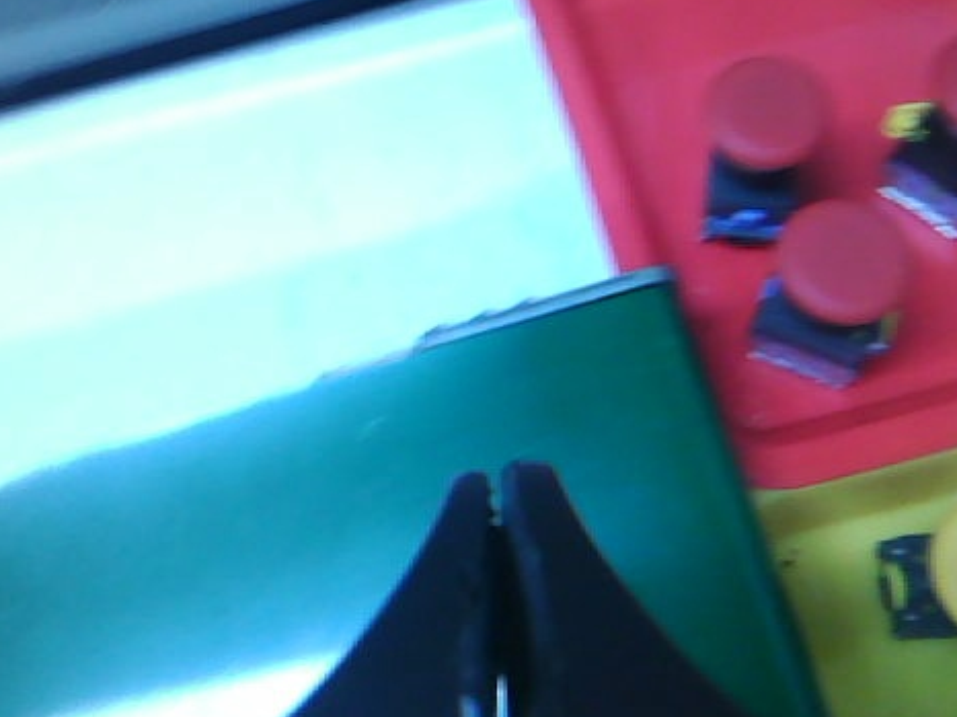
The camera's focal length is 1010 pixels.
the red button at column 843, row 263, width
Somewhere near 3.4 centimeters.

